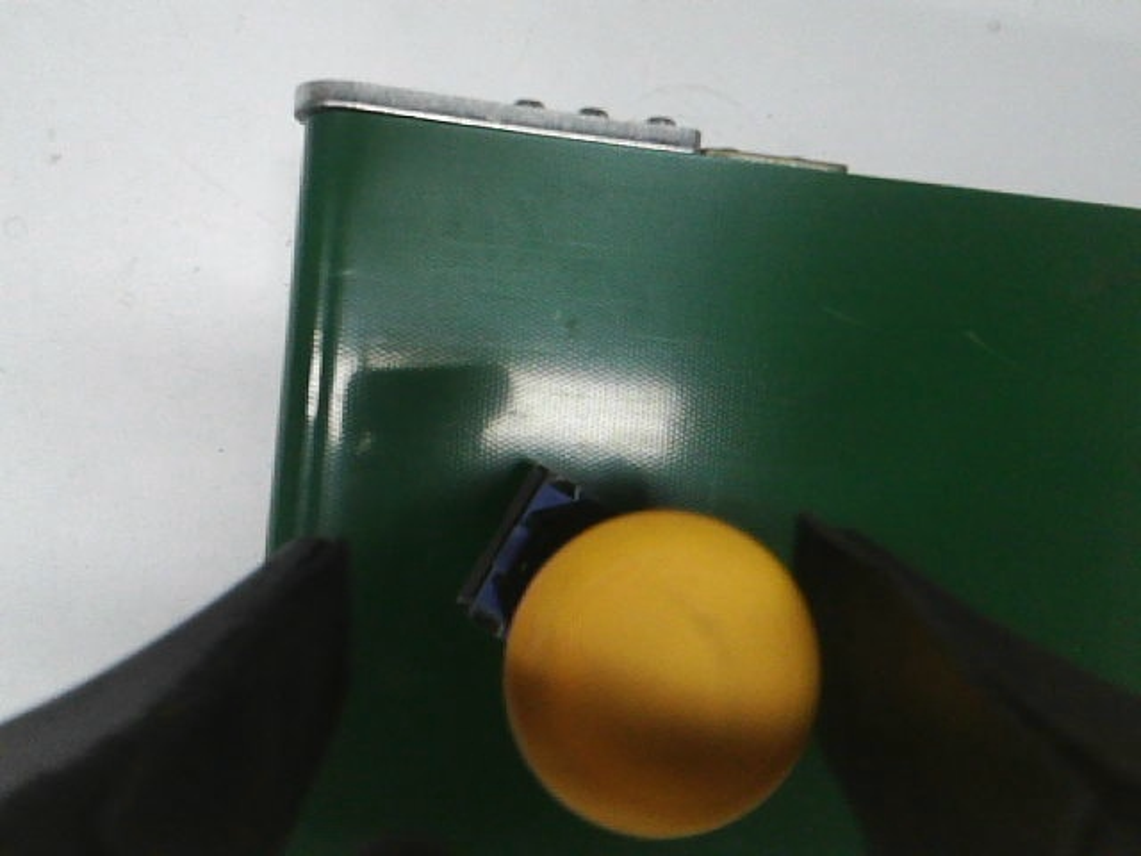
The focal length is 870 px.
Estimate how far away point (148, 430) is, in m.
0.232
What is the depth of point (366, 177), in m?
0.172
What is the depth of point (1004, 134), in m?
0.268
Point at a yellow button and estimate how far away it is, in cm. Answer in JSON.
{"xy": [660, 669], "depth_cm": 11.4}
